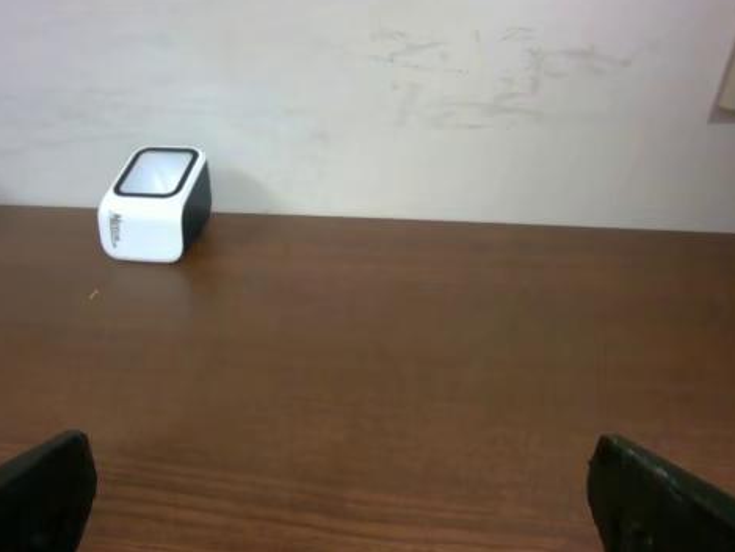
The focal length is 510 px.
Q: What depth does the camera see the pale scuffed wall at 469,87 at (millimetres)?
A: Estimated at 553 mm.
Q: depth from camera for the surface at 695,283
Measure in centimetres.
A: Roughly 51.1 cm.
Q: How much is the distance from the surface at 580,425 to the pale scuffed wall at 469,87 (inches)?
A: roughly 14.6 in
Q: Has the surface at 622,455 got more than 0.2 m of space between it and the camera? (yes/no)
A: no
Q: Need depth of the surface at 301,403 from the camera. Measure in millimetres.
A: The camera is 345 mm from the surface at 301,403.
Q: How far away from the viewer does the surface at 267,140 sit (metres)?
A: I'd say 0.596 m.
